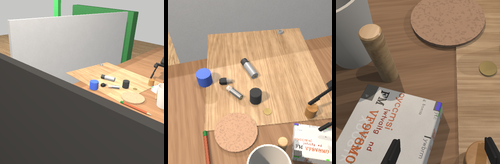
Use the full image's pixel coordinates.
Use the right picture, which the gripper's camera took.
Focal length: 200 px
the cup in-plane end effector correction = 0.089 metres left; 0.085 metres up.
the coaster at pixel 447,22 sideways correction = 0.008 metres right.
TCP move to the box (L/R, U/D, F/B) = 0.048 metres left; 0.004 metres up; 0.028 metres forward.
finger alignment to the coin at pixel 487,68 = 0.052 metres right; 0.046 metres up.
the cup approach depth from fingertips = 0.042 metres.
